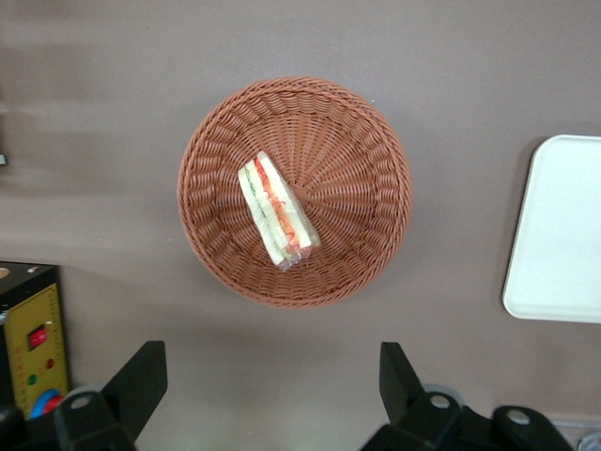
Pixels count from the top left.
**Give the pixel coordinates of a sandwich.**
(278, 209)

